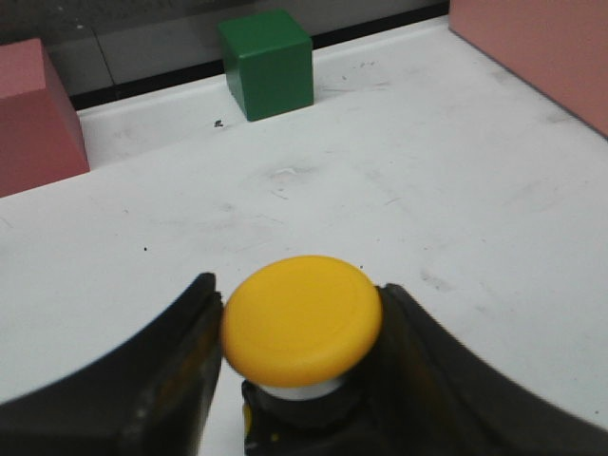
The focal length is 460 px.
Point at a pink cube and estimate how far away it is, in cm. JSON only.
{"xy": [43, 152], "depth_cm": 26.2}
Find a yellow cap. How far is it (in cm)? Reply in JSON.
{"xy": [302, 320], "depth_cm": 10.7}
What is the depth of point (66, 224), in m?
0.253
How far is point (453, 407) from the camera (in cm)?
7.5
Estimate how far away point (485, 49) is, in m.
0.352
